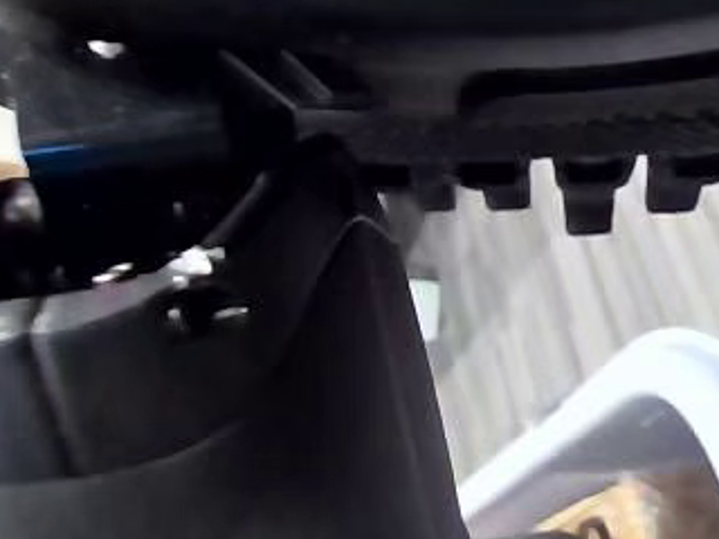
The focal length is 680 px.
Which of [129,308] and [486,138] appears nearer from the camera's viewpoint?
[129,308]

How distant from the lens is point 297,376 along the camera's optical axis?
0.062 meters

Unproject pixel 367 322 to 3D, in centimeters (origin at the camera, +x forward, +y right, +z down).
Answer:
(6.9, 0.1, 0.6)

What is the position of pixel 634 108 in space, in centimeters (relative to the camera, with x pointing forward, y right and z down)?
(6.8, 2.9, -1.7)

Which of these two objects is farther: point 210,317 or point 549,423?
point 549,423

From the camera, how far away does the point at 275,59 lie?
0.064 m

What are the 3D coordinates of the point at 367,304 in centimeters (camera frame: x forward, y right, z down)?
(7.0, 0.1, 0.4)

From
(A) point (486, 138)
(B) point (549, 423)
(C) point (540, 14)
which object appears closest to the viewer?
(C) point (540, 14)

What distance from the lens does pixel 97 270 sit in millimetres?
71

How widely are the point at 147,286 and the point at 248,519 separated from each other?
0.023 metres

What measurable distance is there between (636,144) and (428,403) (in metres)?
0.039

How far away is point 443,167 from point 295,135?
0.023 m

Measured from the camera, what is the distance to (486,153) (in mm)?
79

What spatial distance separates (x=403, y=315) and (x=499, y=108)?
1.00 inches

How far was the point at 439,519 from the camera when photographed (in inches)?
3.09

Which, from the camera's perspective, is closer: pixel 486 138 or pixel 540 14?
pixel 540 14

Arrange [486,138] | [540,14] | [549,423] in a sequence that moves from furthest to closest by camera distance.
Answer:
1. [549,423]
2. [486,138]
3. [540,14]

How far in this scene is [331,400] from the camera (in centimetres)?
6.5

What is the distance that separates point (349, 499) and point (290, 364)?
0.052 feet

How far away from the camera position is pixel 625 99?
66 millimetres

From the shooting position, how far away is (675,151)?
0.076 metres

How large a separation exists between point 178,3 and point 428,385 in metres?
0.047

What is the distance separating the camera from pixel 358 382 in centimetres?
6.8
